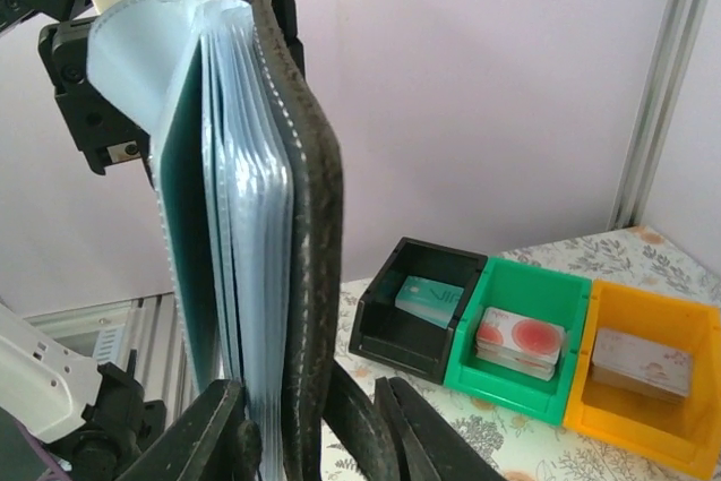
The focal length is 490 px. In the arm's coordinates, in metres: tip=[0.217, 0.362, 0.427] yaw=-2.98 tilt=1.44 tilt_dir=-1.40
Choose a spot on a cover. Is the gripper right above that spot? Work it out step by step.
Cover: at (320, 239)
Spot straight below the gripper: (315, 403)
Gap right in the image: about 0.006 m
Gap up in the image: about -0.003 m
Image right, in the arm's axes = (cos(yaw), sin(yaw)) = (cos(-2.98), sin(-2.98)) = (-0.987, -0.161)
Image up, in the arm's axes = (-sin(yaw), cos(yaw)) = (0.161, -0.987)
Move = gap right * image right + gap up * image up = 0.006 * (-0.987, -0.161) + (-0.003) * (0.161, -0.987) = (-0.006, 0.002) m
Goal = tip + move = (0.217, 0.362) + (-0.006, 0.002) = (0.211, 0.364) m
Length of the move = sqrt((-0.006)^2 + 0.002^2) = 0.006 m
Lined up (within 0.02 m)? 0.006 < 0.02, so yes
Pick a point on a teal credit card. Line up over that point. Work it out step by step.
Teal credit card: at (179, 215)
Spot straight below the gripper: (315, 403)
Gap right in the image: about -0.019 m
Gap up in the image: about 0.009 m
Image right, in the arm's axes = (cos(yaw), sin(yaw)) = (cos(-2.98), sin(-2.98)) = (-0.987, -0.161)
Image up, in the arm's axes = (-sin(yaw), cos(yaw)) = (0.161, -0.987)
Move = gap right * image right + gap up * image up = -0.019 * (-0.987, -0.161) + 0.009 * (0.161, -0.987) = (0.020, -0.006) m
Goal = tip + move = (0.217, 0.362) + (0.020, -0.006) = (0.237, 0.356) m
Length of the move = sqrt(0.020^2 + (-0.006)^2) = 0.021 m
Already lined up (within 0.02 m)? 0.021 >= 0.02, so no
